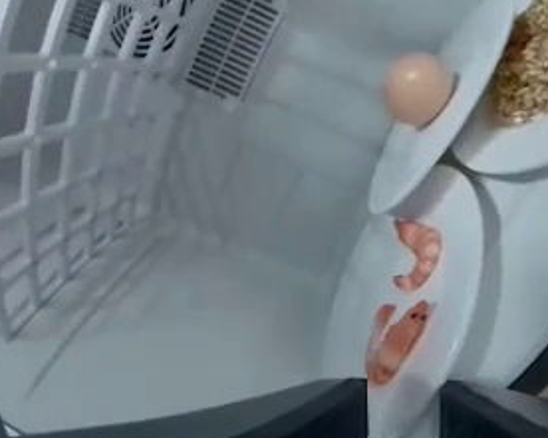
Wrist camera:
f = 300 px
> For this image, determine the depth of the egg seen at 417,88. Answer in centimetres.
approximately 14.1 centimetres
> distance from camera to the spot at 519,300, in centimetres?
approximately 8.0 centimetres
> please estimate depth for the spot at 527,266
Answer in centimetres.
approximately 8.1 centimetres
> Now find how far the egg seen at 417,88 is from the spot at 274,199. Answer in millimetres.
approximately 158 millimetres
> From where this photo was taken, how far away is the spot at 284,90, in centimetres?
approximately 24.0 centimetres
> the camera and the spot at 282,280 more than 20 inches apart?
nope
